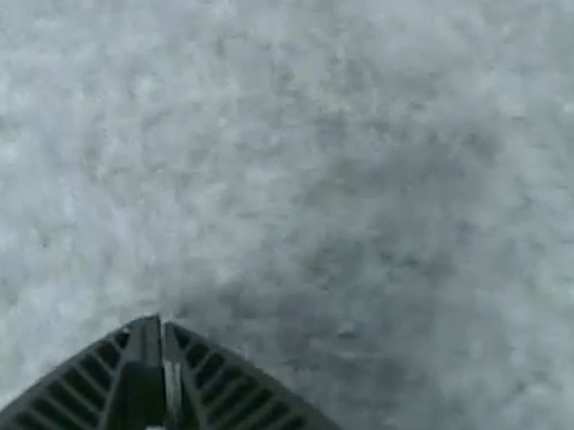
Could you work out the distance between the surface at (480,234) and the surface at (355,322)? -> 0.040 meters
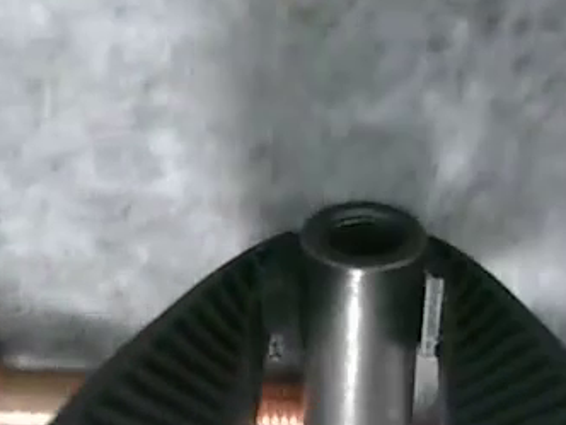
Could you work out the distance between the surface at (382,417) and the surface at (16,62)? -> 0.072 meters
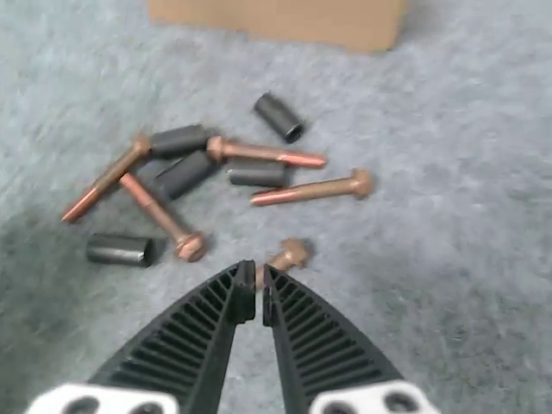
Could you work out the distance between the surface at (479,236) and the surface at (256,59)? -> 0.198 meters
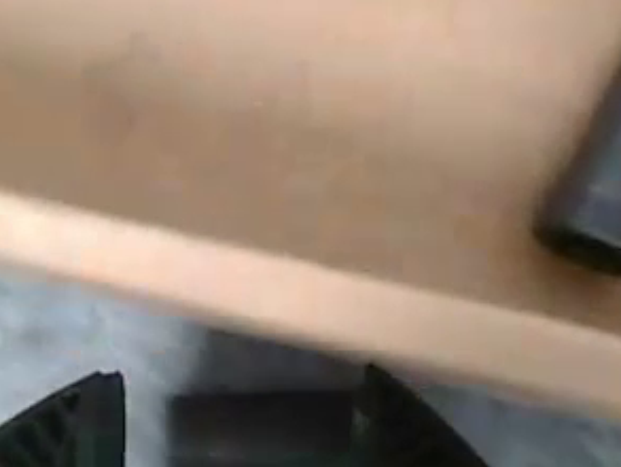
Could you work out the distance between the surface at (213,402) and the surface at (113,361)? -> 0.016 meters
